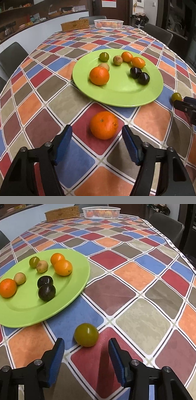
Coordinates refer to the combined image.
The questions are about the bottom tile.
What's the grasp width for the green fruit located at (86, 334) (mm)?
The green fruit located at (86, 334): about 29 mm.
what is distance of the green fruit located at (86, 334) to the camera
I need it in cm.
Around 12.4 cm.
